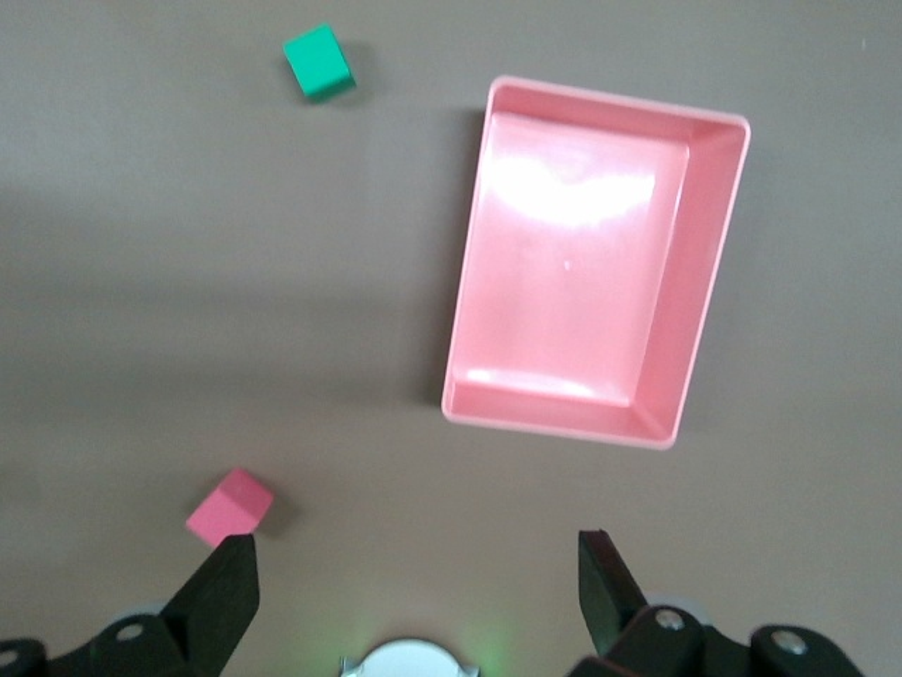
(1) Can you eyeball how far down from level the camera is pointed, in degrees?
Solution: 77°
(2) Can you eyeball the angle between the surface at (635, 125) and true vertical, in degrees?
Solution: 6°
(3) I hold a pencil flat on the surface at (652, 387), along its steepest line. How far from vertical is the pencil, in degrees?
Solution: 5°
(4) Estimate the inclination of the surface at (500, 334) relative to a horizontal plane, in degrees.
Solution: 1°
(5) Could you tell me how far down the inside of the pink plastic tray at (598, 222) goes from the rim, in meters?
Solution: 0.092 m
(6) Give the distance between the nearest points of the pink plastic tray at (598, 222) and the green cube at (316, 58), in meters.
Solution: 0.133 m
